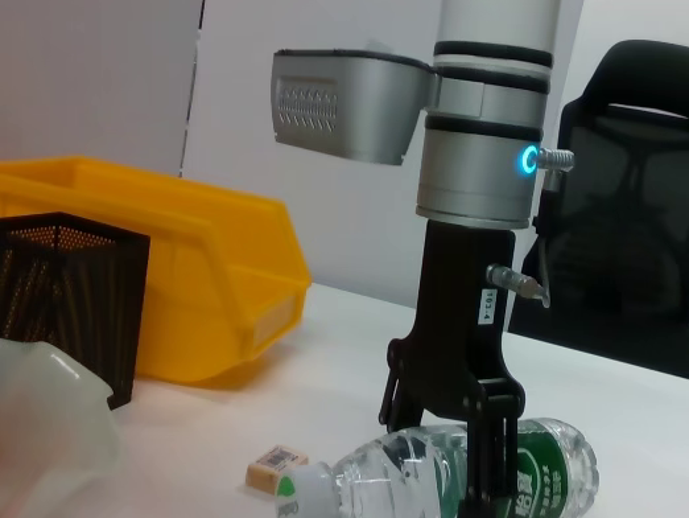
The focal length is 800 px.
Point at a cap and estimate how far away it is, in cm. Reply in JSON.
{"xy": [306, 497], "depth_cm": 37.2}
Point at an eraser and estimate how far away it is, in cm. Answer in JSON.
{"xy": [265, 472], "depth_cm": 43.4}
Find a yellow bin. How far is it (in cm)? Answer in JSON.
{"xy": [227, 272], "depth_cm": 52.1}
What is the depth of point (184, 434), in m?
0.49
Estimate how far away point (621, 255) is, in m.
2.27
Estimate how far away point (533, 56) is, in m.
0.35
